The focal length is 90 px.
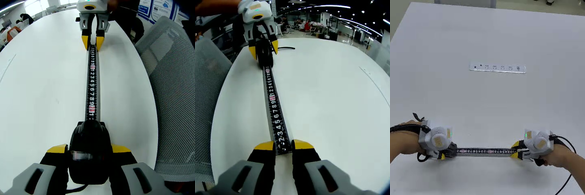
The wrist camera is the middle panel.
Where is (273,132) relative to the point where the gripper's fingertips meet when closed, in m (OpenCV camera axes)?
(-0.022, -0.011, 0.000)

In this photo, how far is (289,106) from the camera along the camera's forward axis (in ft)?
0.556

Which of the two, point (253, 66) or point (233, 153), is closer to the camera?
point (233, 153)

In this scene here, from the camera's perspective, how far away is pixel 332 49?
42.3cm

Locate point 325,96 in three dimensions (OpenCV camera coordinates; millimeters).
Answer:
(76, -2, 188)

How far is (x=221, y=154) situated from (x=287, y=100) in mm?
182

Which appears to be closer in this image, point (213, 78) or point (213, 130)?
point (213, 130)

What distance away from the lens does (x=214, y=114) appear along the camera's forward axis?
143mm

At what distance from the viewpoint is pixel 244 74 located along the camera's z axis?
0.236m

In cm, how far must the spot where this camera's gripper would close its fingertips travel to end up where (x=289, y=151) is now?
2.3

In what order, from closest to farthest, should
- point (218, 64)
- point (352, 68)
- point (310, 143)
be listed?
point (310, 143), point (218, 64), point (352, 68)

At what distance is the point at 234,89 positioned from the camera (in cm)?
19.6

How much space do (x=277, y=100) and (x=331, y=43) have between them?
26.27 inches

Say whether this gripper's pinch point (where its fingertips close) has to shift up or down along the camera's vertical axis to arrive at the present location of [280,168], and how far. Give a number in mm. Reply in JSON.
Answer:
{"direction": "down", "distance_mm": 44}

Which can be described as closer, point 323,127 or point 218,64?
point 323,127

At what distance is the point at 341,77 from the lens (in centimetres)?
24.0

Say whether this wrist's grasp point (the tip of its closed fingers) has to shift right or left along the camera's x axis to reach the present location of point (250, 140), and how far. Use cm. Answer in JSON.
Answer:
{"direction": "left", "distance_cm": 6.4}

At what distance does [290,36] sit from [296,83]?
12.970ft

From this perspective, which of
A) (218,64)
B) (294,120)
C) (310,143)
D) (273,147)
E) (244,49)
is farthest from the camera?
(244,49)

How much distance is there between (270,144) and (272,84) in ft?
0.431

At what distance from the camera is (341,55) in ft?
1.224

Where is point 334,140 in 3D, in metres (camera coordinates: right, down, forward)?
(0.078, 0.076, 0.128)

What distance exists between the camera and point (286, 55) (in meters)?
0.313

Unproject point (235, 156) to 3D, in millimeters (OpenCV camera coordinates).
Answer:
(-98, 104, 99)

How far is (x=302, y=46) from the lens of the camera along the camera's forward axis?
400mm

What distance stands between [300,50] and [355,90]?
0.925 ft

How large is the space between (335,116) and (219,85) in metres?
0.353
